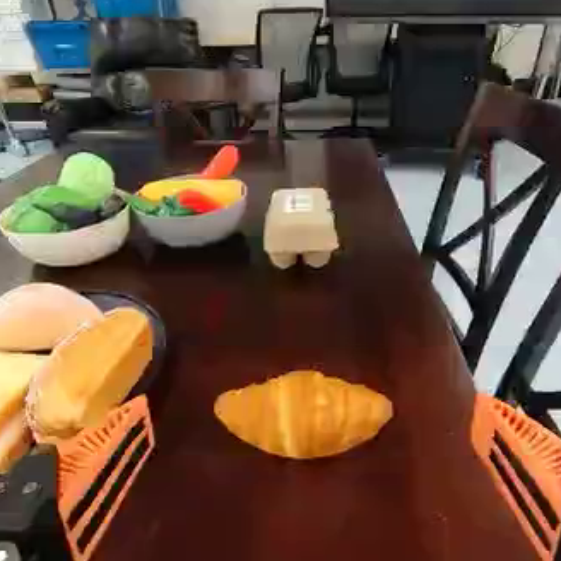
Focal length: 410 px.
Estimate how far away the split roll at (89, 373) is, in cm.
32.2
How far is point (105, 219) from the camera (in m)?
0.545
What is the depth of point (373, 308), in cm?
48.5
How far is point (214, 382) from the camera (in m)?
0.393
